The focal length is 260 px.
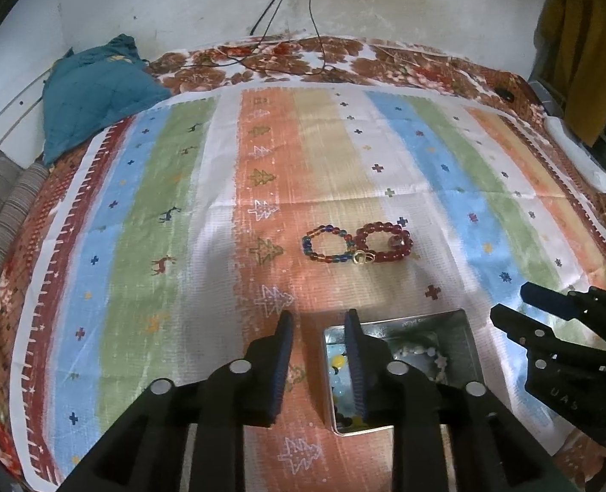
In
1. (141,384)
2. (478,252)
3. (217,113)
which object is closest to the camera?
(141,384)

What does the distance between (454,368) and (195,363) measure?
0.262m

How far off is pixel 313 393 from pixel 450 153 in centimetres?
50.5

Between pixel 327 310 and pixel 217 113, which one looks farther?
pixel 217 113

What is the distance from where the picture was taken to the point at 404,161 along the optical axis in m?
0.426

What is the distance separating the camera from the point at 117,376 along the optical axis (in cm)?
21.3

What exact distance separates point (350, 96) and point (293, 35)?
0.430 m

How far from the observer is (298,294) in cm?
28.4

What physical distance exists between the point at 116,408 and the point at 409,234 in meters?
0.425

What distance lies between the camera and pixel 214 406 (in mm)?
61

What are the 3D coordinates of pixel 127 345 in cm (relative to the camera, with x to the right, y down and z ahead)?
(-20.3, 11.1, 23.7)

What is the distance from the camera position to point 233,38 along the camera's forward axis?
2.295 ft

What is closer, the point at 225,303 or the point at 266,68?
the point at 225,303

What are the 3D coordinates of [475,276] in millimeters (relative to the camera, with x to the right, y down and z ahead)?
(232, 41, 299)

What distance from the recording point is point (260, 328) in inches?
10.12

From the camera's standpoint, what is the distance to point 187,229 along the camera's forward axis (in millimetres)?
330

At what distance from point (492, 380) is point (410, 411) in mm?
265

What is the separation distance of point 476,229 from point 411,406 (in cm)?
38.5

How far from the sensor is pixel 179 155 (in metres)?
0.425

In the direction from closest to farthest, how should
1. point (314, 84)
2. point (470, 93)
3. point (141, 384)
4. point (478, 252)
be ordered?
1. point (141, 384)
2. point (478, 252)
3. point (314, 84)
4. point (470, 93)

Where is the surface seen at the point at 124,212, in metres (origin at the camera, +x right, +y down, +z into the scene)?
(-0.289, -0.057, 0.351)

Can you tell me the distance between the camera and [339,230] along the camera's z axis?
33.9 centimetres

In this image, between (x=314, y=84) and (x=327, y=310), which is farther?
(x=314, y=84)
